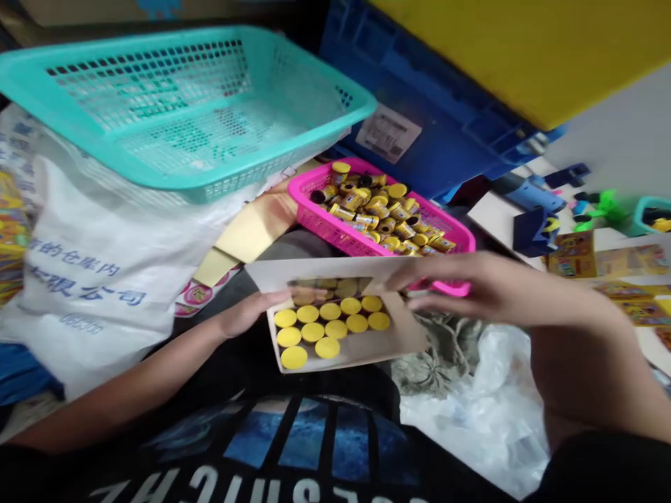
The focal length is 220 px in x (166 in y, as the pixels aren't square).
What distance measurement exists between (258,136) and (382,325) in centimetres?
43.0

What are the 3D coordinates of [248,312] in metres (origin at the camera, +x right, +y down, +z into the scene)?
(-0.098, 0.091, 0.242)

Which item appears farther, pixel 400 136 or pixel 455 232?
pixel 455 232

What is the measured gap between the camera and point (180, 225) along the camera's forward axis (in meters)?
0.257

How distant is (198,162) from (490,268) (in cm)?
37.6

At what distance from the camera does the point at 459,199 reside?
94.7 cm

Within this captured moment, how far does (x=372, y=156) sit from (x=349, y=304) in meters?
0.418

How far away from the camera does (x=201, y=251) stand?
0.294 meters

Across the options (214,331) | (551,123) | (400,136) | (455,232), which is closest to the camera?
(214,331)

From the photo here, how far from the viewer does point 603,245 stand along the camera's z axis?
1.833 feet

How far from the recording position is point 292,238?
38.6cm

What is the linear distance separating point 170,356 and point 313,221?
302 mm

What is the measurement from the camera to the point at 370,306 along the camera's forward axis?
1.080ft

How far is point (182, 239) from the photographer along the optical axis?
10.24 inches

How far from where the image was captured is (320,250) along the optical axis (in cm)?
38.2

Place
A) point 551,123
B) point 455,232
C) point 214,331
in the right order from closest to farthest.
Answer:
1. point 214,331
2. point 551,123
3. point 455,232

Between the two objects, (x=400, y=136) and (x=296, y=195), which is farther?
(x=400, y=136)

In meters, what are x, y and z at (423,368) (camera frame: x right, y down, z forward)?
(0.217, 0.387, 0.547)

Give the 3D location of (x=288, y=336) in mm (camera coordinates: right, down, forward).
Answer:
(-64, 152, 292)

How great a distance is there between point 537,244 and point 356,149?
51.8 cm

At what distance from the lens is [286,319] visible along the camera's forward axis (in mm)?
308

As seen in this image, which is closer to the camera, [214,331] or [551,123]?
[214,331]

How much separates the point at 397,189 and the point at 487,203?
36.5cm
